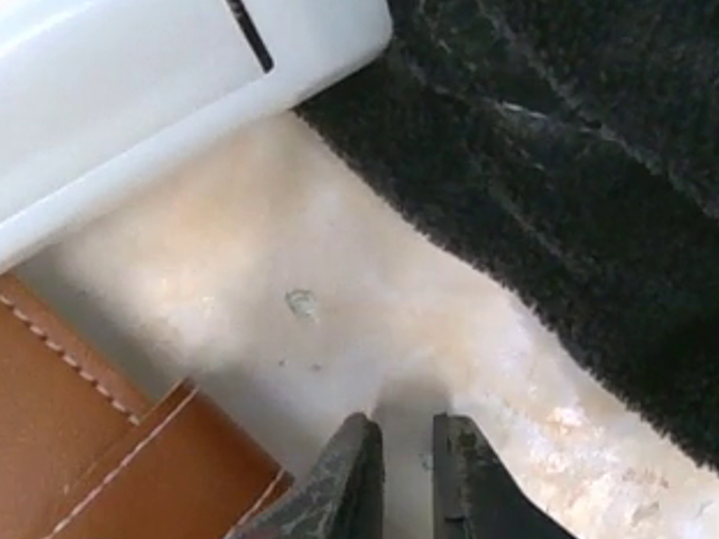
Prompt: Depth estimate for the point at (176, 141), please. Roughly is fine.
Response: 5 in.

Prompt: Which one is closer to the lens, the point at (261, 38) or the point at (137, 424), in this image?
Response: The point at (261, 38).

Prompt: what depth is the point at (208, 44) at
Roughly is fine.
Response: 4 in.

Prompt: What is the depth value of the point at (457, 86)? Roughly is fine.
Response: 5 in.

